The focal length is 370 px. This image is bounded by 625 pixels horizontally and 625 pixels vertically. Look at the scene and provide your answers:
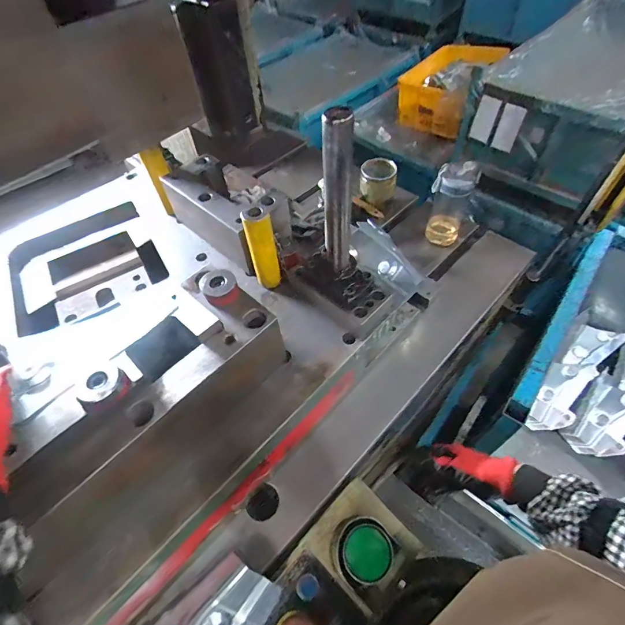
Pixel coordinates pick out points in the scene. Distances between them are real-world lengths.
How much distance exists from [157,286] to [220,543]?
0.396 metres

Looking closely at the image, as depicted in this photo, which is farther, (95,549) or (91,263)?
(91,263)

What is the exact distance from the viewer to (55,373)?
1.306 ft

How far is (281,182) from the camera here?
1018 mm

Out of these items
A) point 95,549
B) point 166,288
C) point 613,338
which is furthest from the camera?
point 613,338

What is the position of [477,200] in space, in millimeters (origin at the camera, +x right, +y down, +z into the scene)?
(788, -534, 1756)

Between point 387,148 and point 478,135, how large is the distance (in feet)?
1.797

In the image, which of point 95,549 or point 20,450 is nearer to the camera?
point 20,450

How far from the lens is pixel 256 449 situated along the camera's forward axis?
495 millimetres

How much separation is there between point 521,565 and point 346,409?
1.311 ft

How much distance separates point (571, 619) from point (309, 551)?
373mm

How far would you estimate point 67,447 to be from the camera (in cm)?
36.3

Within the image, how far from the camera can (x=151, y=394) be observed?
40.0 cm

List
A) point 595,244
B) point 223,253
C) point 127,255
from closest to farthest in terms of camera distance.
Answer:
point 223,253
point 127,255
point 595,244

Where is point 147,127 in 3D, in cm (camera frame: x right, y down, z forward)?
(-11.9, -13.3, 26.3)

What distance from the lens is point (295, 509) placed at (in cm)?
54.1

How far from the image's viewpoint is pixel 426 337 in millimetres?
771

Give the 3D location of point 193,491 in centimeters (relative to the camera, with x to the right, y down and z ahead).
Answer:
(-14.7, 22.2, 45.4)

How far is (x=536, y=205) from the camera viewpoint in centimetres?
152.4

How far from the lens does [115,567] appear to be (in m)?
0.395

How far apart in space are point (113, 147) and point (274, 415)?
36.3 cm

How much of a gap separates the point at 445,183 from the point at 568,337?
67.0cm

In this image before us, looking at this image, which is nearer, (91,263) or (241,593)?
(241,593)
